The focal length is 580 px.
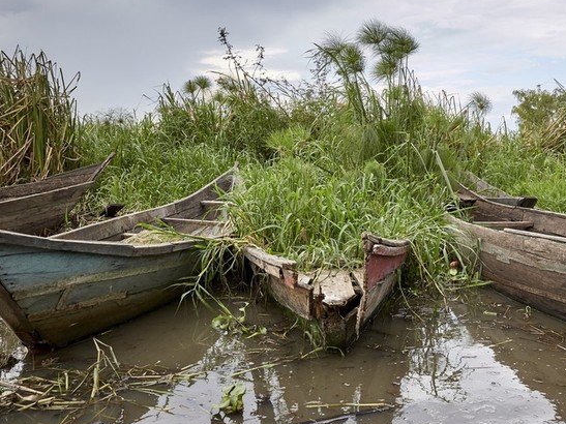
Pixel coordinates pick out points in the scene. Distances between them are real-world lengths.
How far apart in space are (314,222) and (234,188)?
1.33m

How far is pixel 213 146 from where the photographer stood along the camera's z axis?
26.8 ft

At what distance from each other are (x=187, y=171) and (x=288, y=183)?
267 centimetres

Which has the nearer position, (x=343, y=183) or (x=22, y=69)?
(x=343, y=183)

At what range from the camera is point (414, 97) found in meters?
5.69

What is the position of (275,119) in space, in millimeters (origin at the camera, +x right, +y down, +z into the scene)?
(-101, -1361, 8483)

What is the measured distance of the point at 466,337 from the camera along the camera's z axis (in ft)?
12.2

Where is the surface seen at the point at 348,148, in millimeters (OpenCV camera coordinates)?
(640, -624, 5612)

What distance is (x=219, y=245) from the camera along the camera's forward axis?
14.5 feet

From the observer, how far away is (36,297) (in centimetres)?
336

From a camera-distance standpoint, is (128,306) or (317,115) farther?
(317,115)

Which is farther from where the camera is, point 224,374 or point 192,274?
point 192,274

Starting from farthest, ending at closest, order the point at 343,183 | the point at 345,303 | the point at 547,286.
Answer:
the point at 343,183 > the point at 547,286 > the point at 345,303

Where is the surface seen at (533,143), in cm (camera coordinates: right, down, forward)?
(413, -113, 920)

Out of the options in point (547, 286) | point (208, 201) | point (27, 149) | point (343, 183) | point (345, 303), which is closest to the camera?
point (345, 303)

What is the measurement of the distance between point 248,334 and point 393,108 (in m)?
2.83

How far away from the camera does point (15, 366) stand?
11.6 ft

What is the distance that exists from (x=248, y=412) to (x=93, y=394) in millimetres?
818

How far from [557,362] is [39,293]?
298 cm

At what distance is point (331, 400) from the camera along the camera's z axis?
296cm

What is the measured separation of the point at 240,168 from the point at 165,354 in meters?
3.54

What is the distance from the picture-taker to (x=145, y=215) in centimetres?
528

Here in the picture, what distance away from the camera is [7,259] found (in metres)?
3.17
